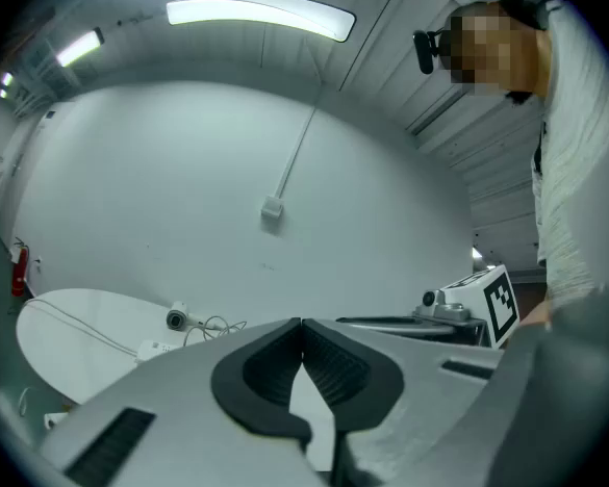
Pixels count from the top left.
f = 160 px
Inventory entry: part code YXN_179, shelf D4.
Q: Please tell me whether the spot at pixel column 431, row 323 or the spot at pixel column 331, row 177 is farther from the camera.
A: The spot at pixel column 331, row 177.
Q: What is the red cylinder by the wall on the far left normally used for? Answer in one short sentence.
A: It is a fire extinguisher, used for putting out small fires.
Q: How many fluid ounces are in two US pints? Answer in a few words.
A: 32 fluid ounces
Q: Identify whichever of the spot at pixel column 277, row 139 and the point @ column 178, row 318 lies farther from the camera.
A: The spot at pixel column 277, row 139.
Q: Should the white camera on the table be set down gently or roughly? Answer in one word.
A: Gently
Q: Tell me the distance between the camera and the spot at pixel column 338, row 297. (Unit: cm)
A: 76.5 cm.
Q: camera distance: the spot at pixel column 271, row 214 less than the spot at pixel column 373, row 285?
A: Yes.
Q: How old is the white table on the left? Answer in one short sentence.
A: I can't tell the table's age from a photo.
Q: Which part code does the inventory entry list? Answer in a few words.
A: Part code YXN_179
